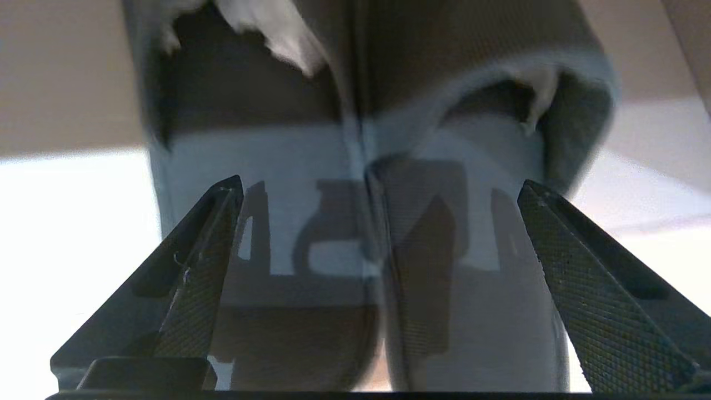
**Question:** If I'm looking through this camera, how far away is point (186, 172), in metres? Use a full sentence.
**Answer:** The z-distance from the camera to point (186, 172) is 0.104 m.

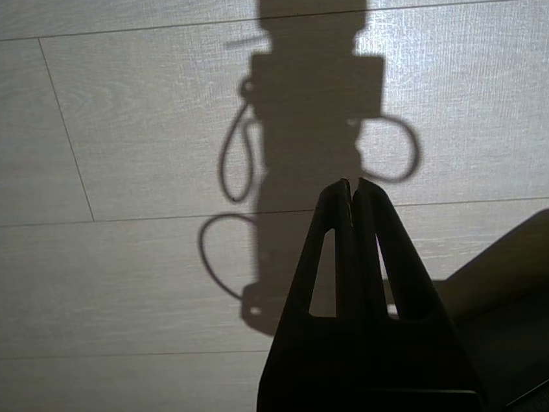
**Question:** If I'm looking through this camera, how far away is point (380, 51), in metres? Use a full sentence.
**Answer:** The z-distance from the camera to point (380, 51) is 0.398 m.

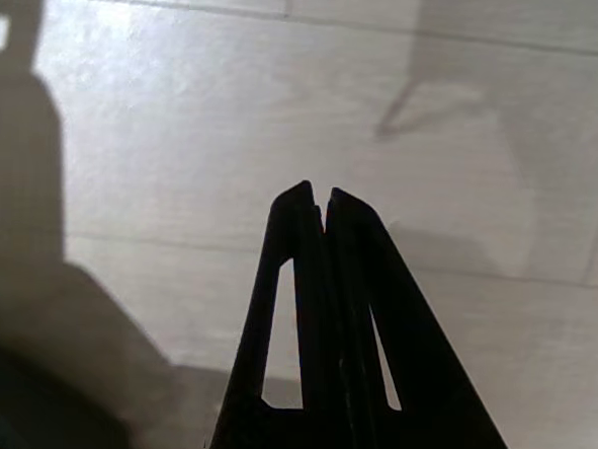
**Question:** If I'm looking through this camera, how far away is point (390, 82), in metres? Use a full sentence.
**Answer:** The z-distance from the camera to point (390, 82) is 0.512 m.

